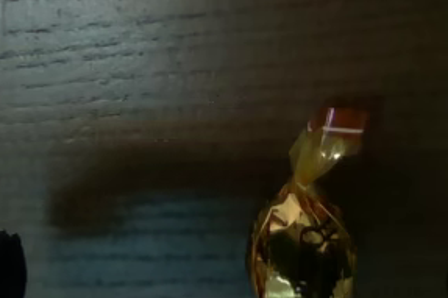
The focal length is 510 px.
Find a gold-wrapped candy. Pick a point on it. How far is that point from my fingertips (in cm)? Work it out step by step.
Where the fingertips would meet: pixel (243, 238), depth ≈ 9.9 cm
Gold-wrapped candy: pixel (302, 253), depth ≈ 9.4 cm
Forward = object depth - fingertip depth = 9.4 - 9.9 = -0.5 cm
Right of the fingertips ≈ 1.1 cm
Down from the fingertips ≈ 0.1 cm
Straight-line distance = √(forward² + right² + down²) = √((-0.5)² + 1.1² + 0.1²) = 1.2 cm
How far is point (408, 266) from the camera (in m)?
0.107
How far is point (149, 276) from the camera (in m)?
0.108
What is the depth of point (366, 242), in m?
0.106
